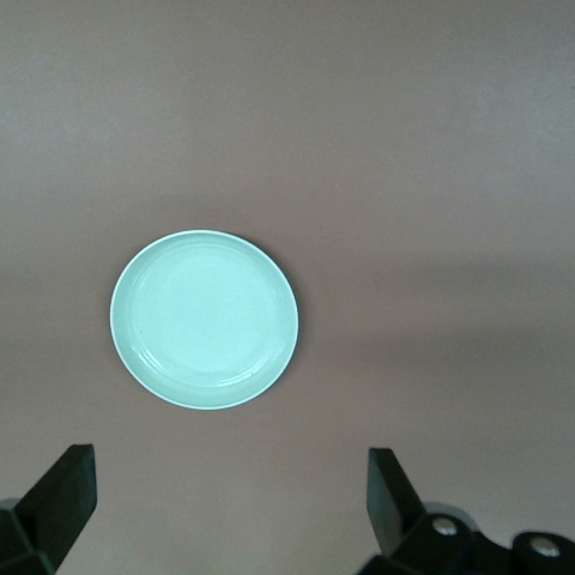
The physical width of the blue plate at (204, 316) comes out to 20 cm.
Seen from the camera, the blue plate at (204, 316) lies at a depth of 51 cm.
